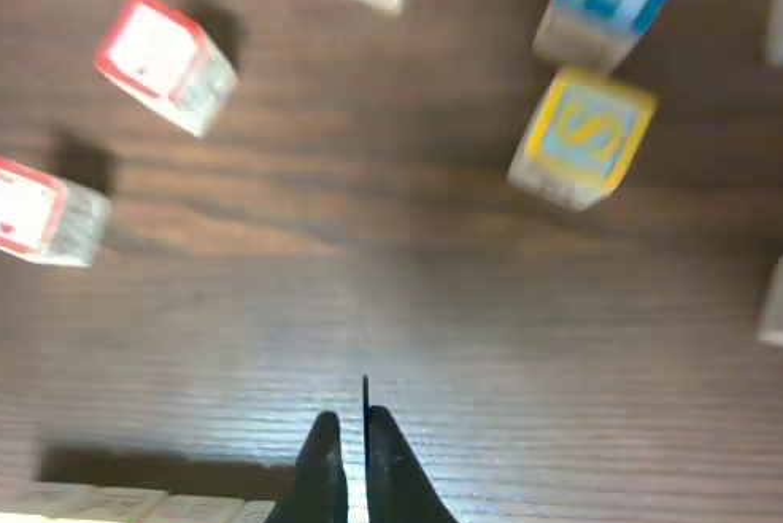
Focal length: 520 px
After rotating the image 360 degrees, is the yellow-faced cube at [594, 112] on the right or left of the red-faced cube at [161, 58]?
Right
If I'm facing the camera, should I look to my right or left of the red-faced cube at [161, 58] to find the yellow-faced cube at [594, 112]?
Left
